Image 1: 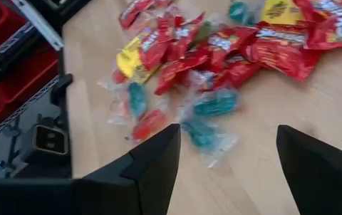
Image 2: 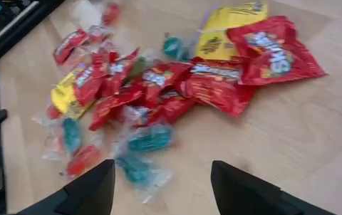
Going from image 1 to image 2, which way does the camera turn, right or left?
Right.
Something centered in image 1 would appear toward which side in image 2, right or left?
Left.
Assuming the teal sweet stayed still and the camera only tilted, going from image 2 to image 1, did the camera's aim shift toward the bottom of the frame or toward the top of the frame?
Toward the bottom of the frame.
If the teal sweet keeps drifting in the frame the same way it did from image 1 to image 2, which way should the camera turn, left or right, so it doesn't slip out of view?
Left.
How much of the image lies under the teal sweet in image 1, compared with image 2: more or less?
More.
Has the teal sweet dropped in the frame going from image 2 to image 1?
No.
